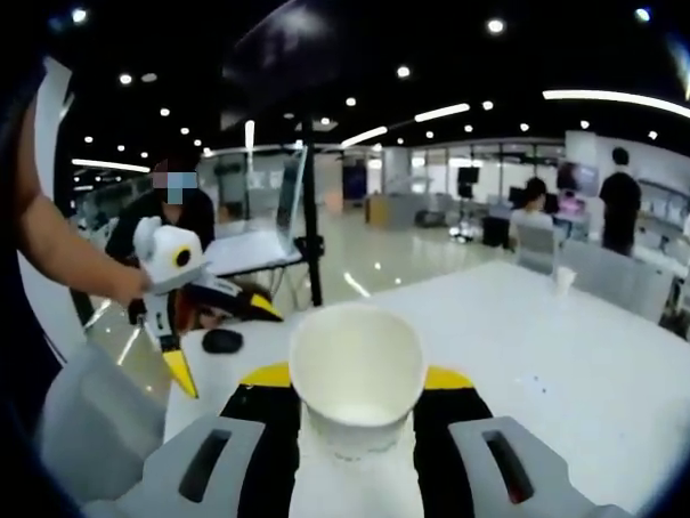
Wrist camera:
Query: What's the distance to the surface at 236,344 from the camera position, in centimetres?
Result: 43.5 cm
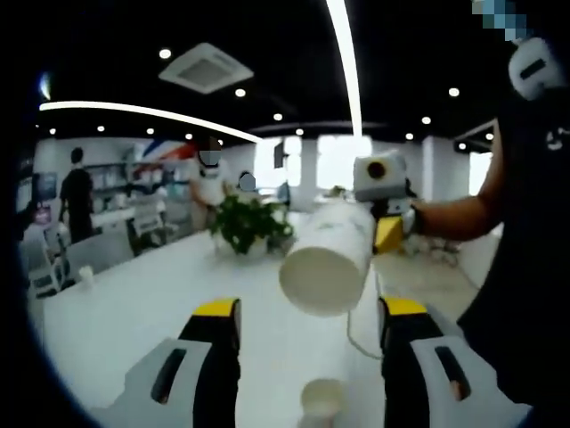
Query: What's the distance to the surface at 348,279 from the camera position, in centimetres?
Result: 10.8 cm
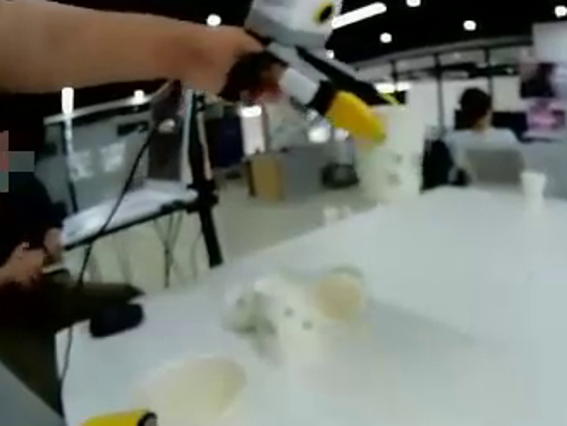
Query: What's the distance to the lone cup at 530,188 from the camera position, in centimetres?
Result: 80.4 cm
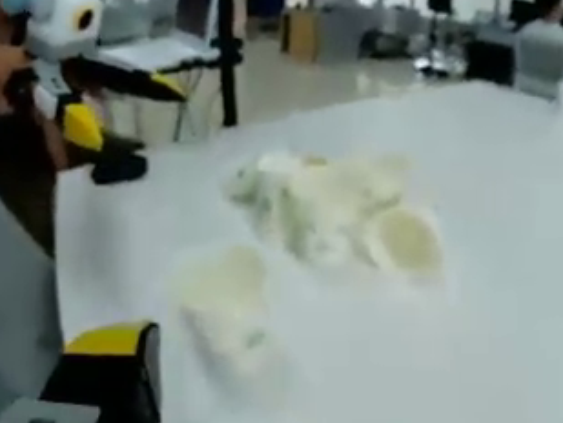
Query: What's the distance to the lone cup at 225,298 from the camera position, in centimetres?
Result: 26.5 cm
